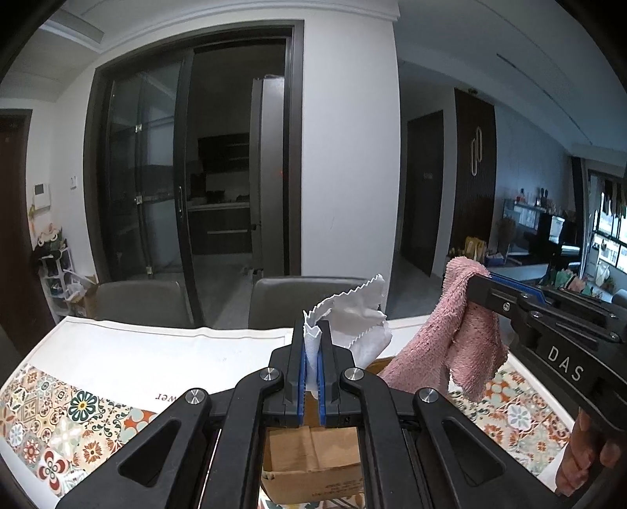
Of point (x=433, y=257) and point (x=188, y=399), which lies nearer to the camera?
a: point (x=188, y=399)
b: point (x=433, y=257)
a: point (x=188, y=399)
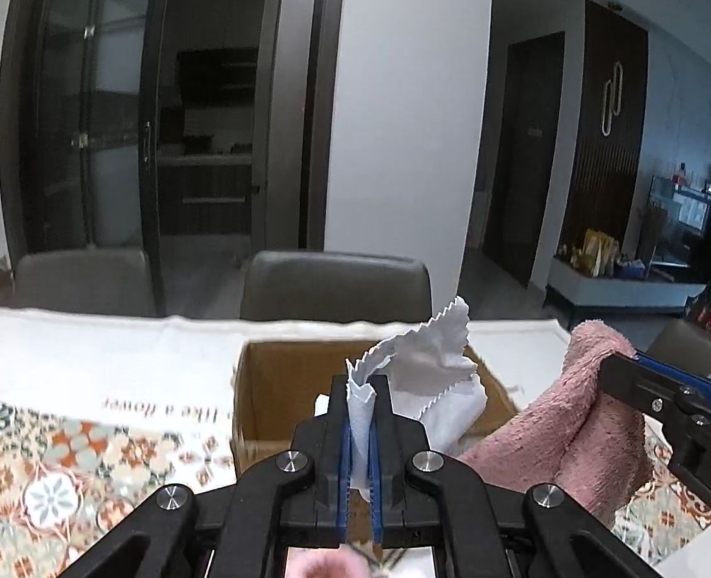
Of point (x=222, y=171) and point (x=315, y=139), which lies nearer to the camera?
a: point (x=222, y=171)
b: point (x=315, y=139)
b: point (x=315, y=139)
